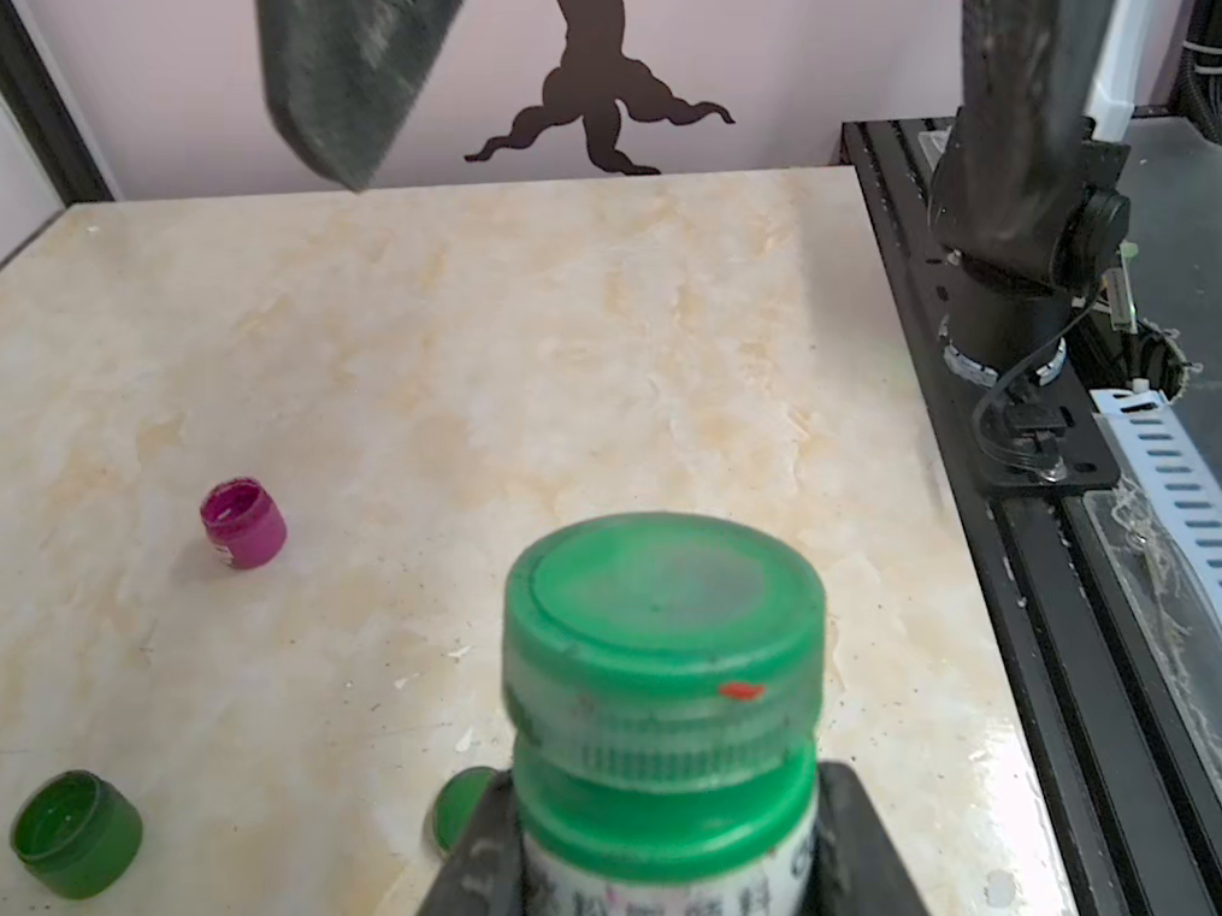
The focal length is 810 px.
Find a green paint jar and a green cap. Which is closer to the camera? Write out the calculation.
Green paint jar: pixel (660, 609), depth: about 8.2 cm
Green cap: pixel (74, 825), depth: about 30.9 cm
Depths: 8.2 < 30.9
Closer: green paint jar
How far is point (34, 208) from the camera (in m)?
0.744
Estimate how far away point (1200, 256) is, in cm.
56.3
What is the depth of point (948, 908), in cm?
28.6
